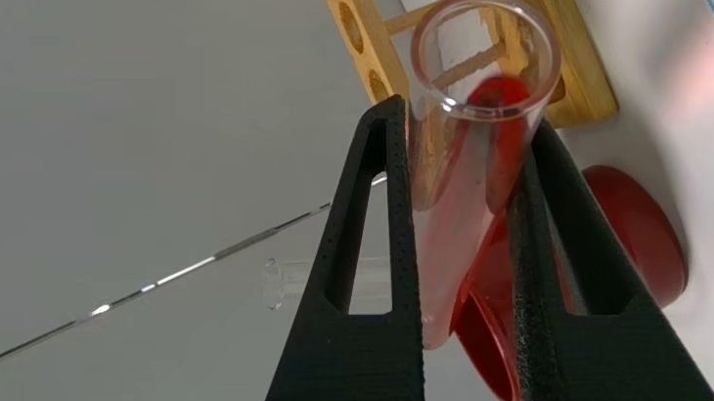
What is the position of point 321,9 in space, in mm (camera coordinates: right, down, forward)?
(-26, -141, 457)

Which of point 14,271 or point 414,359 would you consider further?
point 14,271

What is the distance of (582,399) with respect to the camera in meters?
0.070

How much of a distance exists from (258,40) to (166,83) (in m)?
0.071

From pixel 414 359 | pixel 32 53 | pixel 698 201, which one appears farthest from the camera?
pixel 32 53

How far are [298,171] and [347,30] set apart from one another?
0.207 metres

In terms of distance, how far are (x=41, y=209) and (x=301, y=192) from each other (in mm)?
174

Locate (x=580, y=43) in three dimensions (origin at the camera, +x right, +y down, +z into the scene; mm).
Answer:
(93, -65, 252)

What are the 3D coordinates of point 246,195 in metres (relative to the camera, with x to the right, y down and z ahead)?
(-0.077, -0.005, 0.458)

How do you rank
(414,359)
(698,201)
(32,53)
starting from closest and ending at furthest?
1. (414,359)
2. (698,201)
3. (32,53)

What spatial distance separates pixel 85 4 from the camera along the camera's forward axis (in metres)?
0.435

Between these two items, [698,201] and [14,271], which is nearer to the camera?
[698,201]

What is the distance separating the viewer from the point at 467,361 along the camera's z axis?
487mm

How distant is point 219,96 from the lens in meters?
0.451

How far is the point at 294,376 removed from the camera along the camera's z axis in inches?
3.04

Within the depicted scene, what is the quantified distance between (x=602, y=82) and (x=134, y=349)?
14.03 inches

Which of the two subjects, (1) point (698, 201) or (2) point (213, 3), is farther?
(2) point (213, 3)

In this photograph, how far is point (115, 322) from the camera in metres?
0.451

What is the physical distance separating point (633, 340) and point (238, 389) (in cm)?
42.2

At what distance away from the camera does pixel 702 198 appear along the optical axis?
23.2 cm

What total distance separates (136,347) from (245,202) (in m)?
0.122

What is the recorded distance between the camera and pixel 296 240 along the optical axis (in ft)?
1.523

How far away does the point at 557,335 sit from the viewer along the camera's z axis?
3.09 inches
